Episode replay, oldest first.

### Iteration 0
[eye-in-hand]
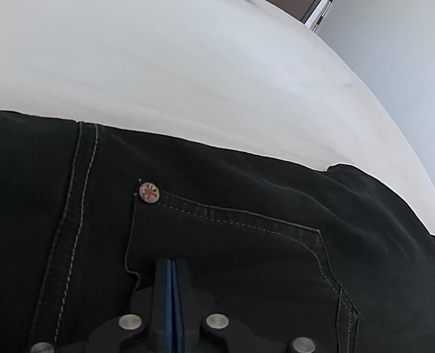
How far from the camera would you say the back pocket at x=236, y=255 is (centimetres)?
12.8 centimeters

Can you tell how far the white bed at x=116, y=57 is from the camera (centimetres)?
21.3 centimeters

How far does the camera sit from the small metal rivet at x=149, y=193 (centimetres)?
12.2 centimeters

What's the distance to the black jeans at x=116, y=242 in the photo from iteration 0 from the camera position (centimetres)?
10.2 centimeters


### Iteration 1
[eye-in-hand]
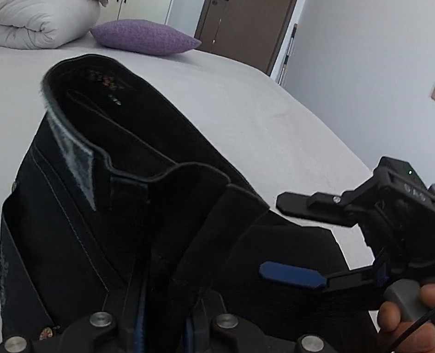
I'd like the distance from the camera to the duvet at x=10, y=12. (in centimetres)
64.3 centimeters

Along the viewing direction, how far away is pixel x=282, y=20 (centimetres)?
247.2 centimeters


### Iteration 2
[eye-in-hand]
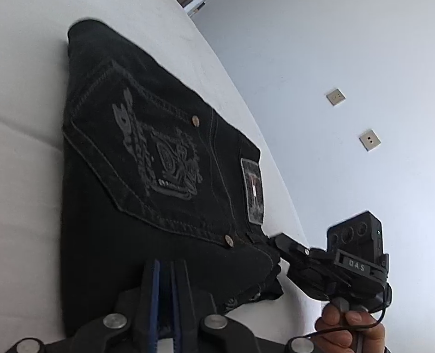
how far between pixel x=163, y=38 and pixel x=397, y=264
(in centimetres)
126.7 centimeters

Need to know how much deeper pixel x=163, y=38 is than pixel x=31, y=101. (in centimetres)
36.8 centimeters


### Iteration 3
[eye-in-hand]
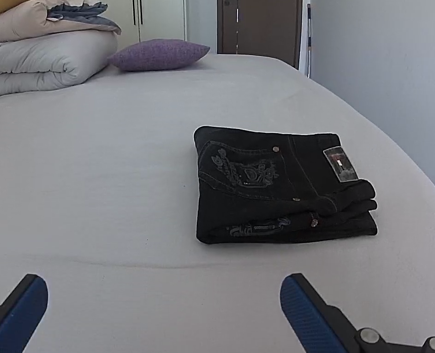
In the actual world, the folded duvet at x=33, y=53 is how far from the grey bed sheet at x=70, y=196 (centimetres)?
82.2 centimeters

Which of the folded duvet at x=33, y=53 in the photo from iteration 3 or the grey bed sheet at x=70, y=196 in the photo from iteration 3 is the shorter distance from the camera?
the grey bed sheet

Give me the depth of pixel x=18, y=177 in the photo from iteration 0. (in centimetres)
9.1 centimeters

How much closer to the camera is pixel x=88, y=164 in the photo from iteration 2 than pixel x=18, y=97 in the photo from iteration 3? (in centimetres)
72.4 centimeters

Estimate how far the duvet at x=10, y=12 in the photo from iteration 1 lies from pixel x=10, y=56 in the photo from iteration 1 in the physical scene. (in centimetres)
22.2 centimeters

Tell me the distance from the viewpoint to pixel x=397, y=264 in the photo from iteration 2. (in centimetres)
106.1 centimeters

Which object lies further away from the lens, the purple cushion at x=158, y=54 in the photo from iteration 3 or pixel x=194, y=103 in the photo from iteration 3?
the purple cushion at x=158, y=54 in the photo from iteration 3

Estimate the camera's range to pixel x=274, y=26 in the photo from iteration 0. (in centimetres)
71.5 centimeters

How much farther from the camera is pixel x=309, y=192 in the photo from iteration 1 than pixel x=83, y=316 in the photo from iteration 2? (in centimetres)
34.3 centimeters

